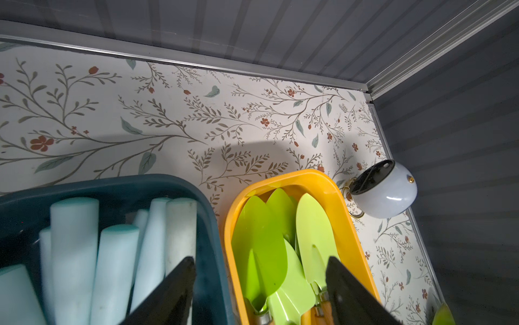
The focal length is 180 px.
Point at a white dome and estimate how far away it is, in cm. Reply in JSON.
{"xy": [390, 194], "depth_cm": 25.4}
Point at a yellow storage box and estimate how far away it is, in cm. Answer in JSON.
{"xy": [331, 183], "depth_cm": 23.7}
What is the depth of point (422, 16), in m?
0.34
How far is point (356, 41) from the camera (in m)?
0.36
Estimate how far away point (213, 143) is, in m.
0.25
